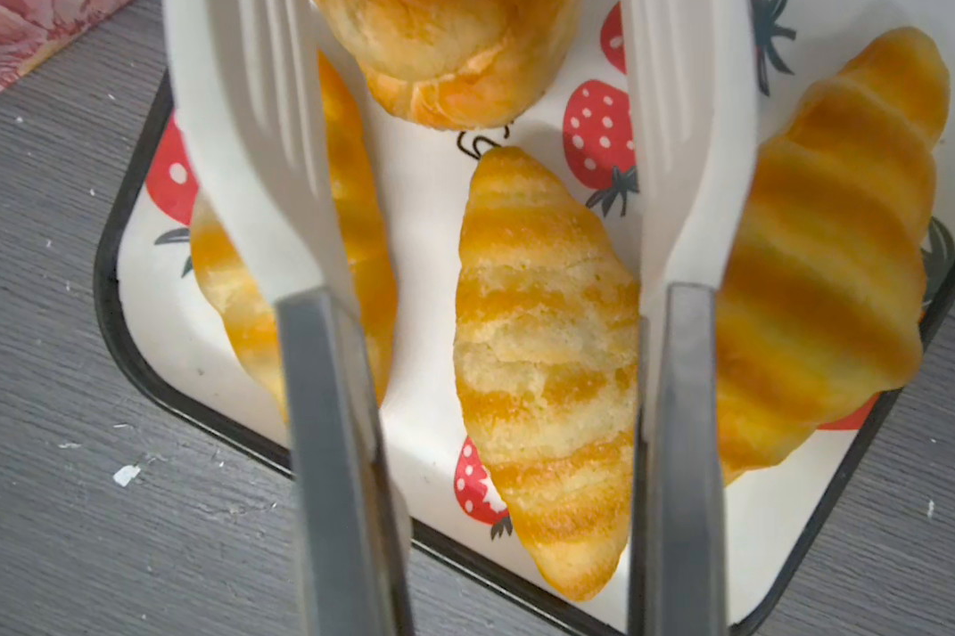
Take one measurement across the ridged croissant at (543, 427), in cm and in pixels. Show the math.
True span ~ 12.3 cm
Opposite edges: (541, 572), (548, 170)
Span in pixels = sqrt((548 - 541)**2 + (572 - 170)**2) = 402 px
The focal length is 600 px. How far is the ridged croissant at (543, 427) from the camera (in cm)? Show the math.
Distance from the camera = focal length * true span / span in pixels = 600 * 12.3 / 402 = 18.4 cm
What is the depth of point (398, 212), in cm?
21.6
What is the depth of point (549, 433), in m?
0.175
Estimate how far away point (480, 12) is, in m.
0.167
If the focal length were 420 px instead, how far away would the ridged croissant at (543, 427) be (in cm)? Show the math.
Distance from the camera = focal length * true span / span in pixels = 420 * 12.3 / 402 = 12.9 cm
